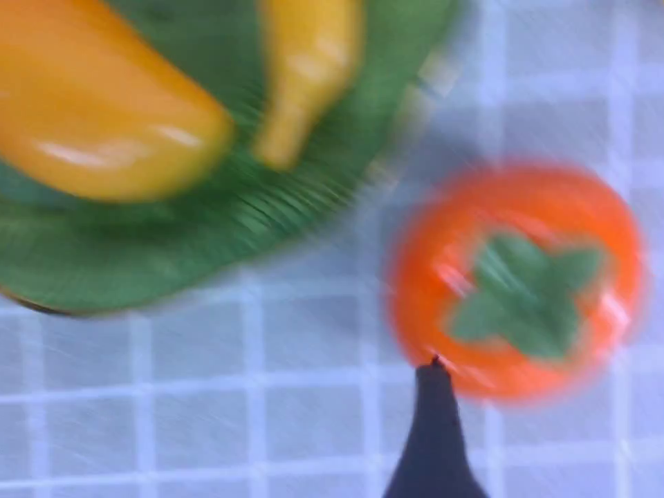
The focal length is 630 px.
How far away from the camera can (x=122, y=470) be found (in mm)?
271

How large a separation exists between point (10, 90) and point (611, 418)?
0.245 metres

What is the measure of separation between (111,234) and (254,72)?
0.286 ft

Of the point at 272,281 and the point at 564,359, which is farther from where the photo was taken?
the point at 272,281

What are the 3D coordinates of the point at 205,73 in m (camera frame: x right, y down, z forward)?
(-0.052, -0.072, 0.258)

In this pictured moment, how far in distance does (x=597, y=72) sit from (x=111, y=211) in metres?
0.199

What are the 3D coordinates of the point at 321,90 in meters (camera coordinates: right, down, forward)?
(-0.004, -0.055, 0.220)

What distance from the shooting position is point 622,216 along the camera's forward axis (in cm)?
19.8

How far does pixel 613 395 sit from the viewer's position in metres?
0.245

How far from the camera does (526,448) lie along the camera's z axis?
0.250 meters

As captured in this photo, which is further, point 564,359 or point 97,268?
point 97,268

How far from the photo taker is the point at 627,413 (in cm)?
24.5

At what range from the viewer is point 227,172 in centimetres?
25.0

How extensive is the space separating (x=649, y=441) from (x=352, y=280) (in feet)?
0.432

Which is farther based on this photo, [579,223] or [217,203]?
[217,203]

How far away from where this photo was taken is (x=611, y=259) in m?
0.192

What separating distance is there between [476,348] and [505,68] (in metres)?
0.115

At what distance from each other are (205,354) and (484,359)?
12.1 cm

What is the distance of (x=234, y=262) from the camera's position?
23.8cm

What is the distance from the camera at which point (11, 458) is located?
0.276 metres

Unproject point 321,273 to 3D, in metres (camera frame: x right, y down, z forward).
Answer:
(-0.004, 0.010, 0.257)
